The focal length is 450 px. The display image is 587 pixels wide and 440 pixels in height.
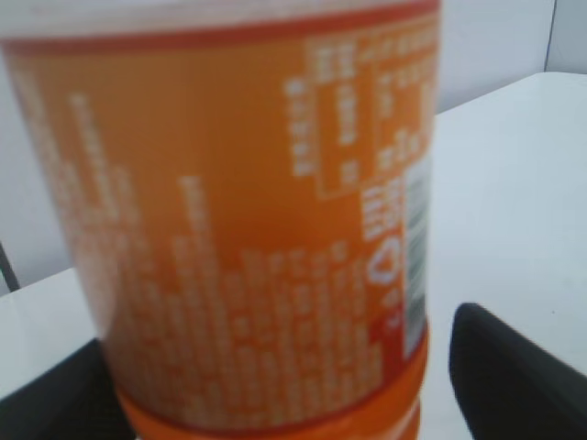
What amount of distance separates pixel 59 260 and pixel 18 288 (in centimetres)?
3.1

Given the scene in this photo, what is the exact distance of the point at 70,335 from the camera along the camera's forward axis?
0.789 ft

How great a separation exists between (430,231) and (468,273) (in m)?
0.048

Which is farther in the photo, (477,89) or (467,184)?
(477,89)

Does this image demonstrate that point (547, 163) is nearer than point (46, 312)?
No

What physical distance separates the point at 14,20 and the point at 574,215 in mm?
365

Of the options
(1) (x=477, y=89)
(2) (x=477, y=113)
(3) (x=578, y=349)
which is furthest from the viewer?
(1) (x=477, y=89)

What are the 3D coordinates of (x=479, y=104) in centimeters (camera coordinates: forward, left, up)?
(51.7, -21.1, 11.4)

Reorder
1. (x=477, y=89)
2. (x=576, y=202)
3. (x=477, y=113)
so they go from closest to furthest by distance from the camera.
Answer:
1. (x=576, y=202)
2. (x=477, y=113)
3. (x=477, y=89)

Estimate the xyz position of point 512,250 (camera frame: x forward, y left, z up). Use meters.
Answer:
(0.263, -0.126, -0.026)

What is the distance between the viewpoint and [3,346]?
0.781ft

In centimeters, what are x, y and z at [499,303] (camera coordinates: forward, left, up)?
(22.4, -10.1, -4.9)

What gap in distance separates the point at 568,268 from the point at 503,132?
222 mm

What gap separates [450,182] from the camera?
35.1 cm

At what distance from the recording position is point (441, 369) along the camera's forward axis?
0.631ft

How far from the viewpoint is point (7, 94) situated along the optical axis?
286mm

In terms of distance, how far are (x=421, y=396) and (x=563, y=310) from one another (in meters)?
0.088

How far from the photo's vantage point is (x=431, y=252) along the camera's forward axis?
0.270 meters

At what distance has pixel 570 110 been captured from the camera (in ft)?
1.532

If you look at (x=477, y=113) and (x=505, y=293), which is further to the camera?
(x=477, y=113)

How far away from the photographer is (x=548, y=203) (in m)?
0.306

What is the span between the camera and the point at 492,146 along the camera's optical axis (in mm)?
405

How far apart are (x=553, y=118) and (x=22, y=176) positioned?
1.531 ft
